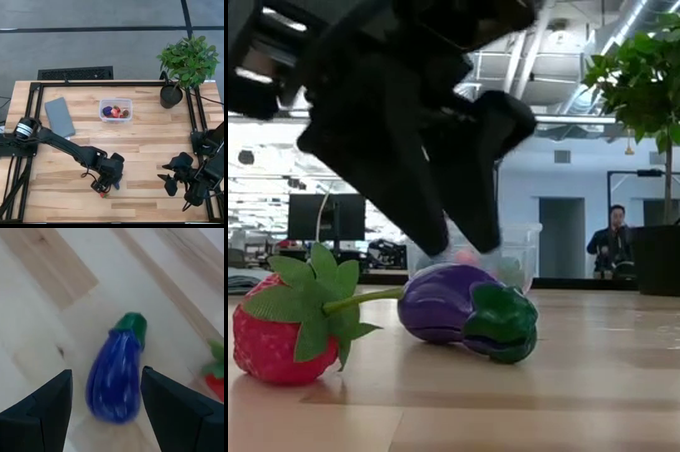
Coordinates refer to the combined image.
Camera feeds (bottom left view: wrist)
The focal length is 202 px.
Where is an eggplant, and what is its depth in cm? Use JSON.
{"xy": [115, 377], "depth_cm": 11.6}
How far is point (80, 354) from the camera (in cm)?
14.8
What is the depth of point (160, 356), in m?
0.14
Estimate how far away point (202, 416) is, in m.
0.06
